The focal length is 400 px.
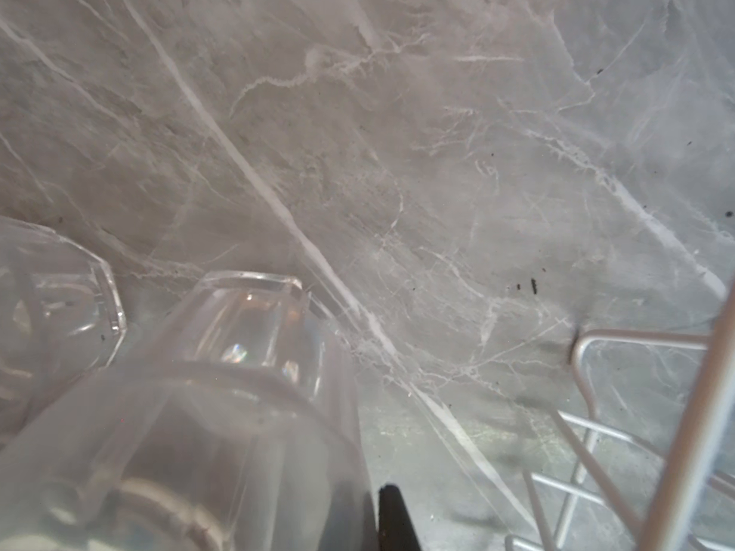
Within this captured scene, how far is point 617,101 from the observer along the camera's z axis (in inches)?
6.80

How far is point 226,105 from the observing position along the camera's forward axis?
160mm

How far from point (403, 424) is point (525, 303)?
2.82 inches

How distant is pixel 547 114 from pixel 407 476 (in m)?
0.157

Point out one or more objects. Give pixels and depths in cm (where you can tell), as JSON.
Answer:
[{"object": "grey marble bench", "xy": [429, 114], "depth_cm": 16.7}, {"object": "clear faceted glass tumbler", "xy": [181, 424]}]

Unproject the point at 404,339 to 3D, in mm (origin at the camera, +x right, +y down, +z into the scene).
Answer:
(15, 26, 169)

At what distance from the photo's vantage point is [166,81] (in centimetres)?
15.8

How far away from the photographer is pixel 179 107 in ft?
0.520

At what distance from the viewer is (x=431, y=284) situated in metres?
0.169

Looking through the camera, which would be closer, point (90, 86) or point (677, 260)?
point (90, 86)

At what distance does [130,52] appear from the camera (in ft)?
0.514

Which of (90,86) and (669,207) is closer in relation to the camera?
(90,86)

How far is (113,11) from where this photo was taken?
15.6cm

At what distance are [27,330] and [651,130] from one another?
0.269m

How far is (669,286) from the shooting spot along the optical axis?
178 millimetres

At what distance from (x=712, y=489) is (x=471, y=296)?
0.143 meters

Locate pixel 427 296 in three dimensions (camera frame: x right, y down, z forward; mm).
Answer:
(25, 8, 169)
